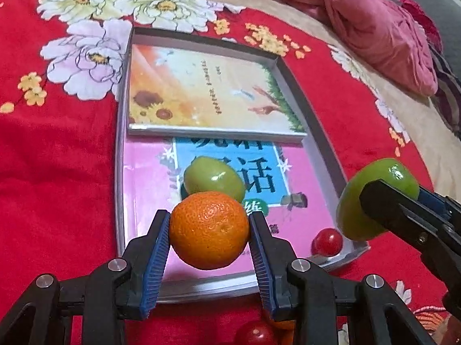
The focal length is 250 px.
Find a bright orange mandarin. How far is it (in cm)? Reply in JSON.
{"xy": [209, 223], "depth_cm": 10.4}
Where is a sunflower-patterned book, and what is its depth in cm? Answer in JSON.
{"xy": [182, 92], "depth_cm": 26.6}
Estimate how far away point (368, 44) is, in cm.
56.0
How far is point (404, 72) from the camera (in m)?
0.60
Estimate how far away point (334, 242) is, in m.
0.20
